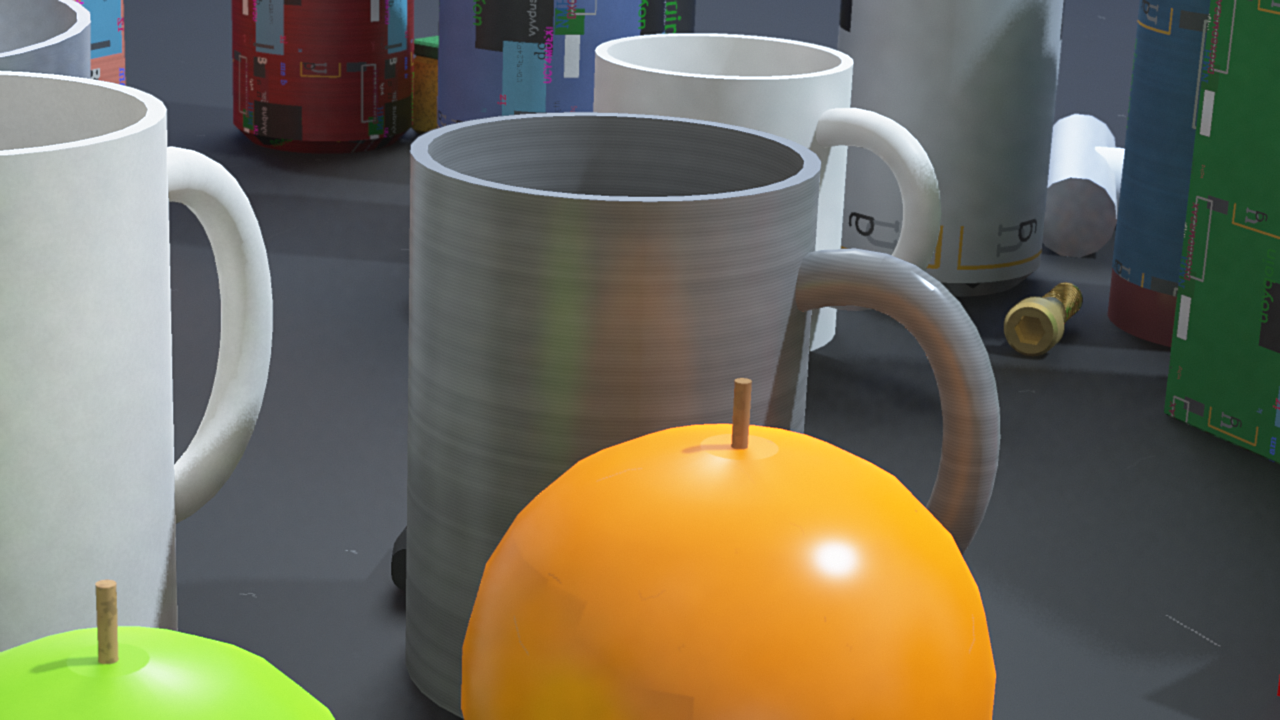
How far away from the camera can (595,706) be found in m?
0.314

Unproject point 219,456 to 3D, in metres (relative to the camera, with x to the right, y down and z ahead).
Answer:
(-0.081, 0.019, 0.445)

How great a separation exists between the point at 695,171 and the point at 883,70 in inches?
9.87

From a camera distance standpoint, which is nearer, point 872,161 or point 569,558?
point 569,558

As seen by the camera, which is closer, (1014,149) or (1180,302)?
(1180,302)

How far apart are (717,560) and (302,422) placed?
267mm

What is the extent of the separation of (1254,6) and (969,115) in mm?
135

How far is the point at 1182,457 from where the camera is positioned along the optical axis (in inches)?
22.29

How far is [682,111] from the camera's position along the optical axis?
609 mm

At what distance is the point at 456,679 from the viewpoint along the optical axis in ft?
1.356

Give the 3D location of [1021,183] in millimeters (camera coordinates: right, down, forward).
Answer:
(115, -53, 691)

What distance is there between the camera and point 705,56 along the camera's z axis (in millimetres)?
671

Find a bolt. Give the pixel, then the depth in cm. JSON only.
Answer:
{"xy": [1042, 319], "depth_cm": 63.8}

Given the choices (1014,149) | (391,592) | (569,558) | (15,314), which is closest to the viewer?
(569,558)

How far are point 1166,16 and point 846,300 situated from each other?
0.278m

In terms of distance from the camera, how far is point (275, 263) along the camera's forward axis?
70.6cm

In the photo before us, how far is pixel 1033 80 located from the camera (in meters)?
0.682

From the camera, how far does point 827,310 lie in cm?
64.3
